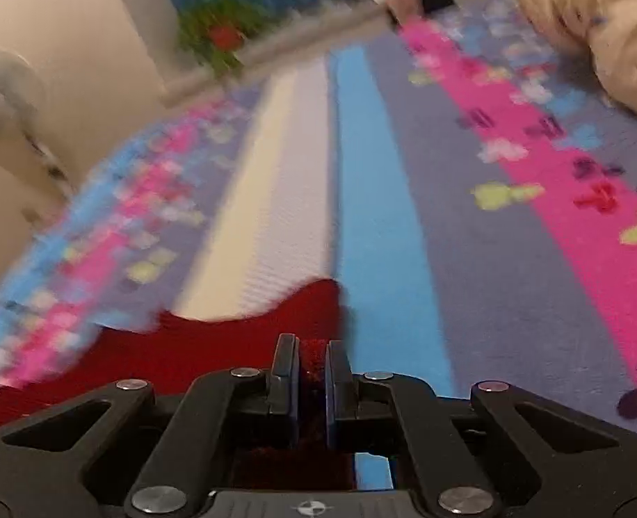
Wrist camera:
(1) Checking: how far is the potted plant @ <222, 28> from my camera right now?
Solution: The camera is 213.4 cm from the potted plant @ <222, 28>.
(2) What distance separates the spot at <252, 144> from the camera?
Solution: Its depth is about 108.9 cm.
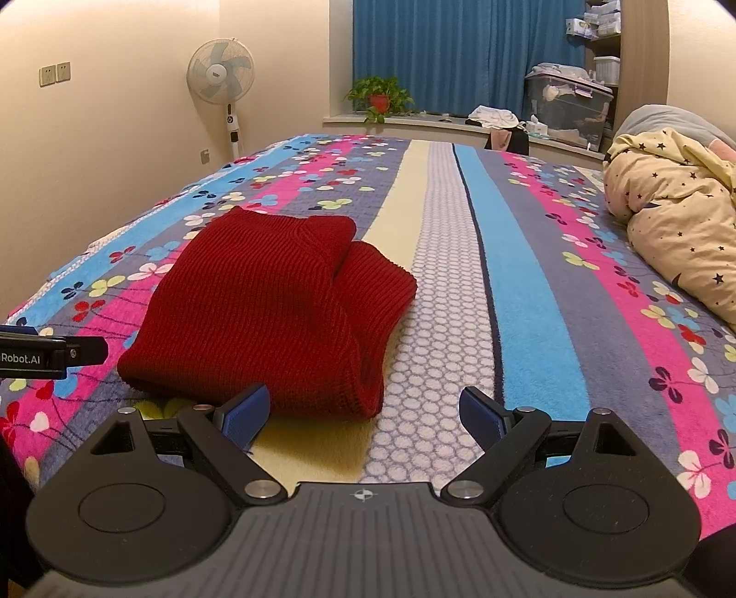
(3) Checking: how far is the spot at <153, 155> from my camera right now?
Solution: The camera is 153.3 cm from the spot at <153, 155>.
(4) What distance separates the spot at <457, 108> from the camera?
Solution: Its depth is about 227.4 cm.
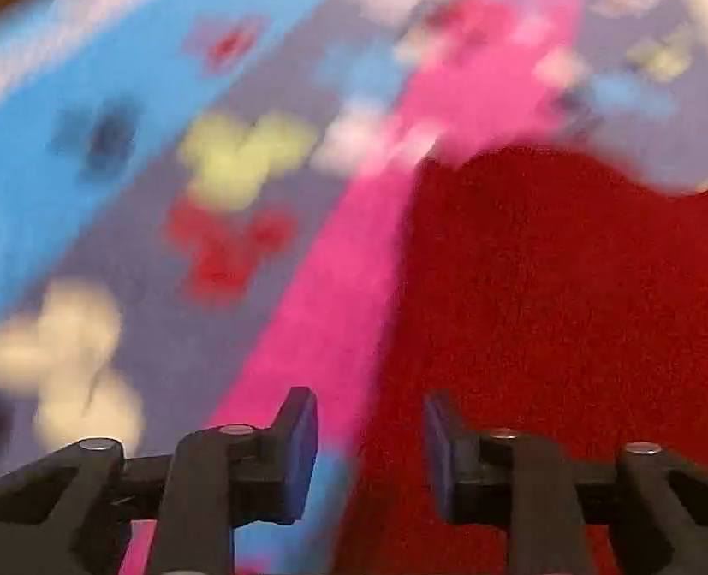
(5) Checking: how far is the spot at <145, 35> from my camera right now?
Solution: The camera is 39.2 cm from the spot at <145, 35>.
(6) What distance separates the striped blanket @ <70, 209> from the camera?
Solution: Its depth is about 28.4 cm.
